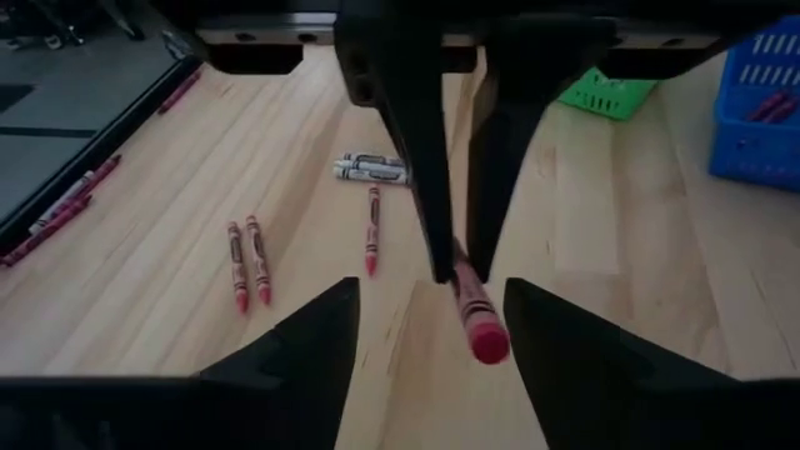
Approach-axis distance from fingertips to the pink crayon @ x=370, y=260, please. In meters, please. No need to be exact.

0.18

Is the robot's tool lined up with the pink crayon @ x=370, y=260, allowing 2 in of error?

no

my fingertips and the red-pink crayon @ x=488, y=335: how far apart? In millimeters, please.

25

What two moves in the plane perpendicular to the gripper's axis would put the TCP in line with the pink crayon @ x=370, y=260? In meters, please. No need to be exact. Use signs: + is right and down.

[-0.03, 0.07]

